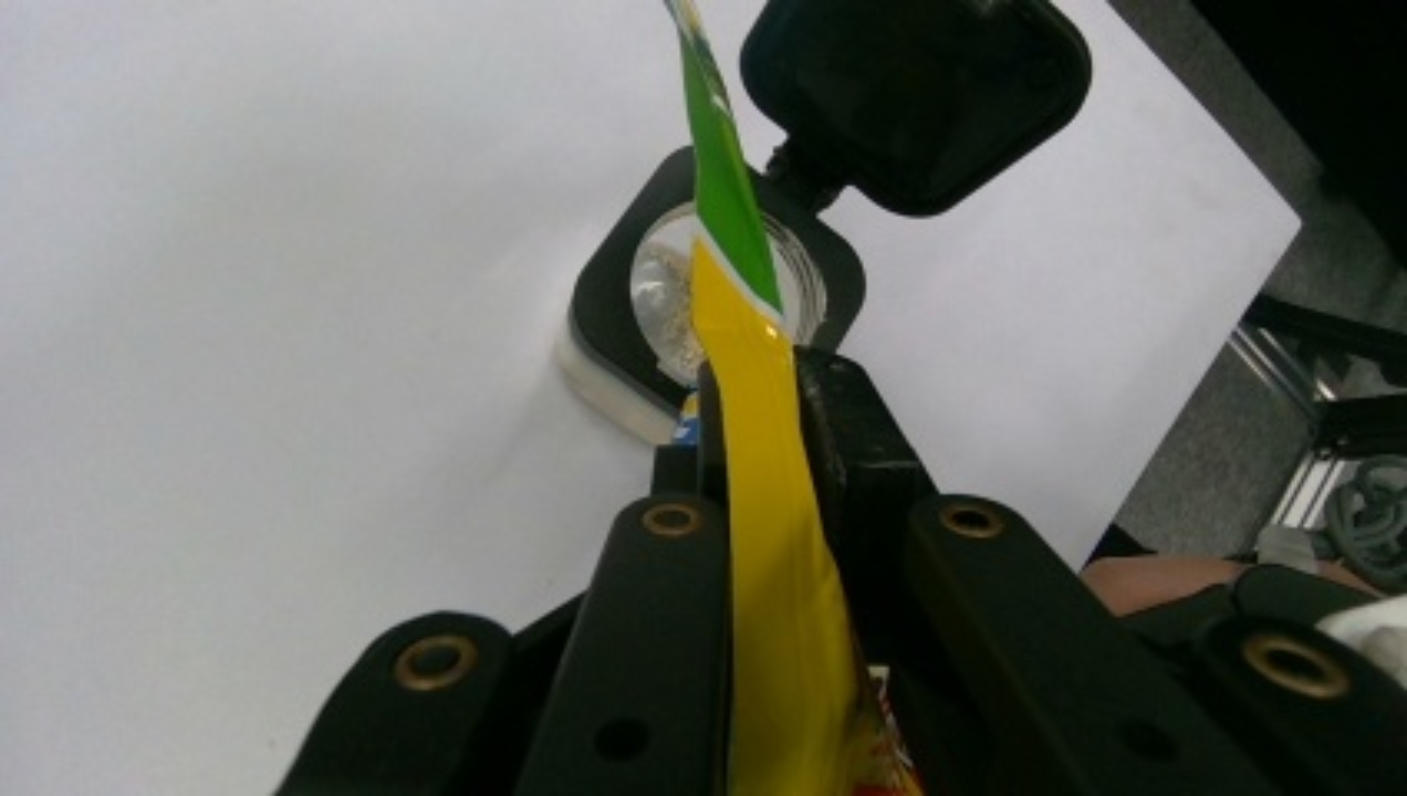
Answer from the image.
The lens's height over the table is 276 mm.
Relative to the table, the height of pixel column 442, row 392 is 0 mm.
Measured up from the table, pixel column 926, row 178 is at 110 mm.
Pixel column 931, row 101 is 129 mm above the table.
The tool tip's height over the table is 171 mm.
